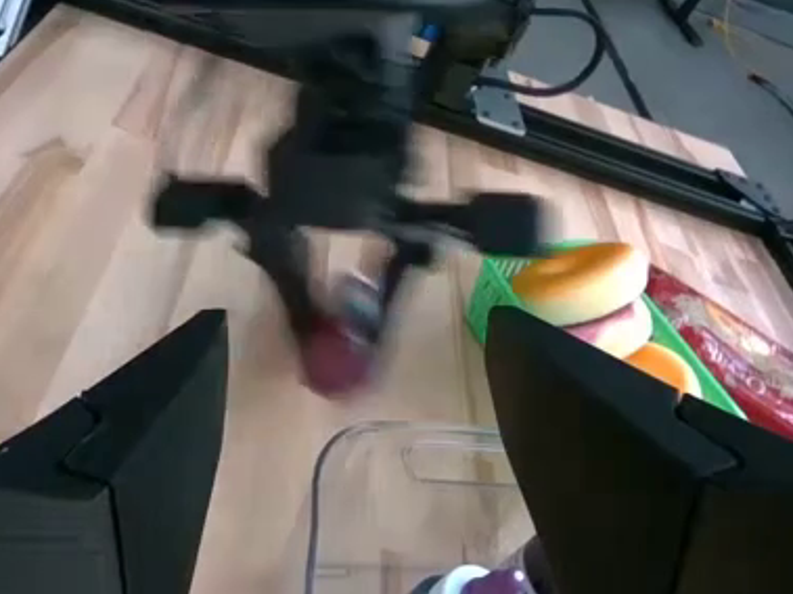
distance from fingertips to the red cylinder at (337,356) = 235 mm
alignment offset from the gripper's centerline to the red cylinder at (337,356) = right 4 mm, down 123 mm
